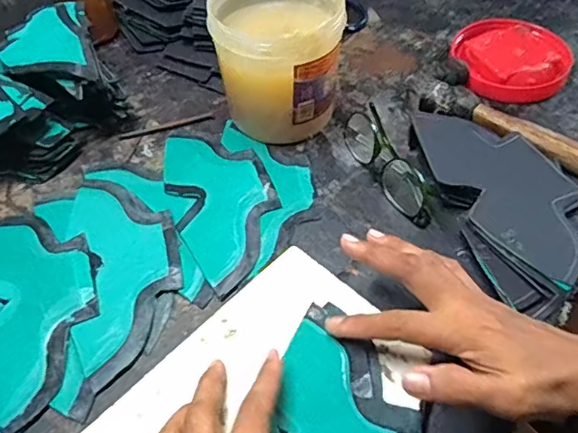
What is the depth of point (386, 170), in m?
0.468
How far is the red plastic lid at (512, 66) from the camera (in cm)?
57.2
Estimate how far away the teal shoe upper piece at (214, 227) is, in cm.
47.8
